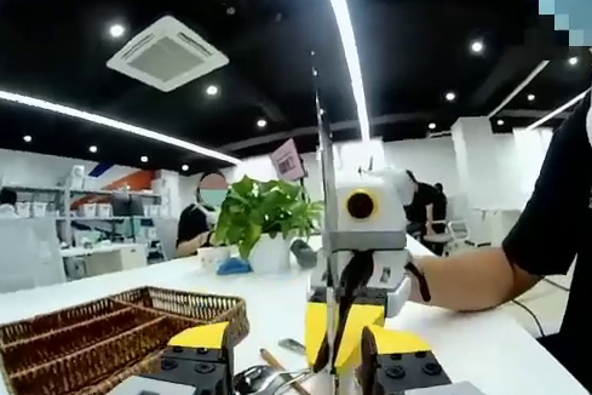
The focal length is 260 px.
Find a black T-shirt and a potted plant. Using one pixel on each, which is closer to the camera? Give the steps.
Black T-shirt: at (194, 222), depth: about 150.2 cm
Potted plant: at (264, 215), depth: about 72.9 cm
Compare the depths: 72.9 < 150.2
Closer: potted plant
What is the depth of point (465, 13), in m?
1.62
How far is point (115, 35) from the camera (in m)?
1.53
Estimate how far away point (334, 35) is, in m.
2.27
